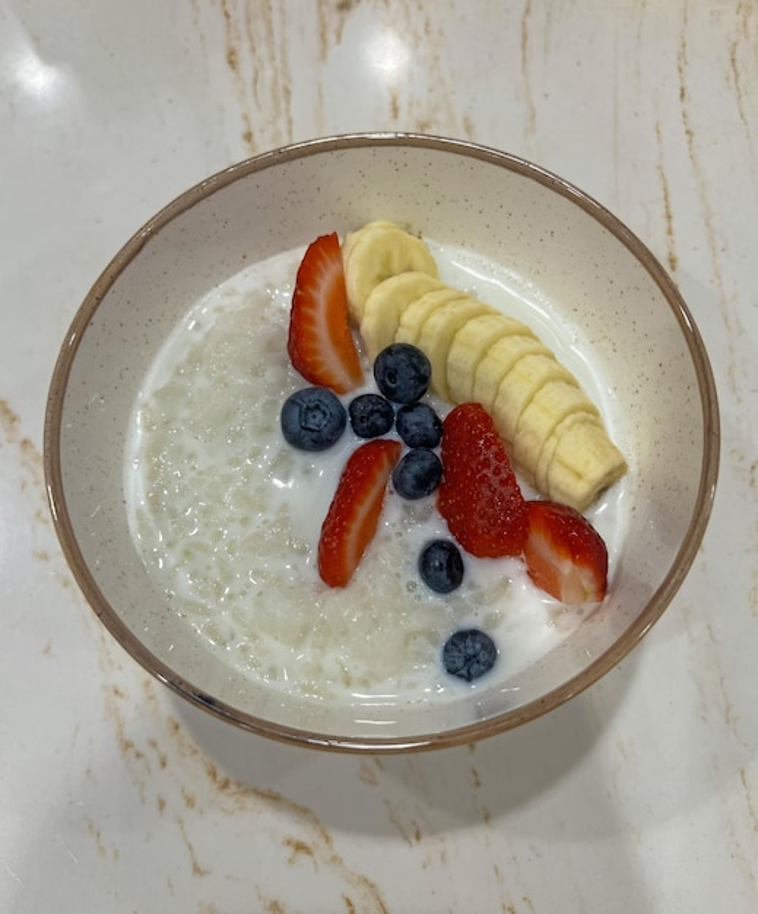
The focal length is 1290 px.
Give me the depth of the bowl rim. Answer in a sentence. It's about 0.294 metres away.
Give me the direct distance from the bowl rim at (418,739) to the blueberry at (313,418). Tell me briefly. Looks like 0.091 metres.
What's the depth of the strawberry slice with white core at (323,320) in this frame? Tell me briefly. About 0.351 metres from the camera.
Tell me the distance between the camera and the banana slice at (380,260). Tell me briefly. Maybe 0.359 metres.
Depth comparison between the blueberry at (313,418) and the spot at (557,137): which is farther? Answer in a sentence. That's the spot at (557,137).
